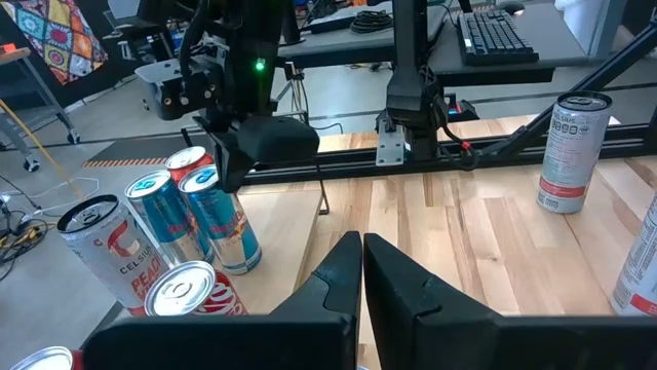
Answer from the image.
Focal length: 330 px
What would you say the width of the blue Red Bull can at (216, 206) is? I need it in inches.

2.1in.

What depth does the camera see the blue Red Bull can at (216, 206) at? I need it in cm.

36.5cm.

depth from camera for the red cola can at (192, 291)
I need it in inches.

9.8in.

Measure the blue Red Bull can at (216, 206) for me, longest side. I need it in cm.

14.2cm.

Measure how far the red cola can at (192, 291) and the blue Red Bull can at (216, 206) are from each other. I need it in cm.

13.2cm.

